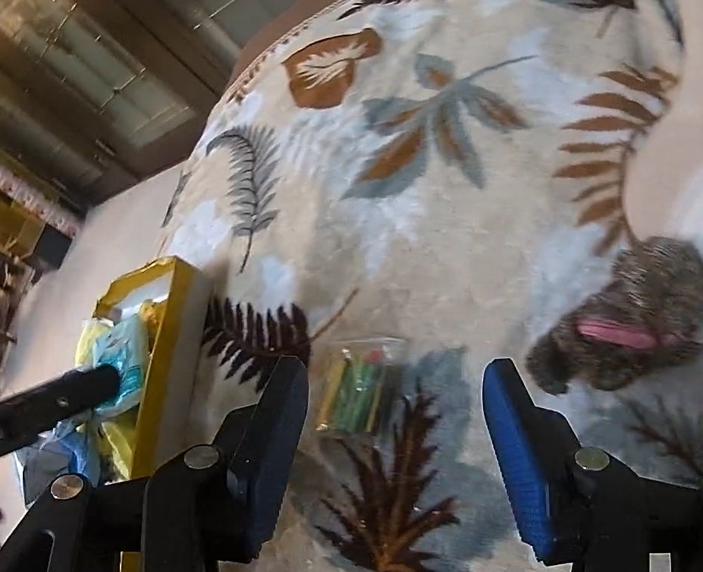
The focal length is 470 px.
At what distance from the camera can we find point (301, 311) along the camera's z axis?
31.1 centimetres

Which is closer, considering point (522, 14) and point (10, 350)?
point (522, 14)

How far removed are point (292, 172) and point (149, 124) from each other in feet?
5.176

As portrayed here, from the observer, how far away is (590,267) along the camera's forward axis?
21.6 cm

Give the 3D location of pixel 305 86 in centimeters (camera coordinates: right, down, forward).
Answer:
(-4.9, -20.3, 44.6)

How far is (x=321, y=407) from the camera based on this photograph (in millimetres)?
271

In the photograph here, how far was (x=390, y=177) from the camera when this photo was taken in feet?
1.041

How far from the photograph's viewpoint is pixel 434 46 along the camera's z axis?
363 millimetres

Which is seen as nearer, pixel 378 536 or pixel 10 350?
pixel 378 536

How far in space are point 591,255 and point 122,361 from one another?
0.327m

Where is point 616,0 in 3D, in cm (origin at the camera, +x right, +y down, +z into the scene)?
(19.4, -21.3, 25.9)

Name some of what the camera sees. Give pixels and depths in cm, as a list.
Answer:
- leaf-print blanket (400, 188): 30.9 cm
- pink strip (618, 334): 16.2 cm

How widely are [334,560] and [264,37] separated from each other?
641mm

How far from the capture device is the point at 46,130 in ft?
6.061

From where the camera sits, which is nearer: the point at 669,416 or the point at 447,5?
the point at 669,416

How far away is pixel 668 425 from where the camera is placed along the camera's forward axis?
16.2 centimetres

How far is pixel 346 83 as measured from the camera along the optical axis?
1.303 ft

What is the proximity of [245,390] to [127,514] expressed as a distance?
0.246m
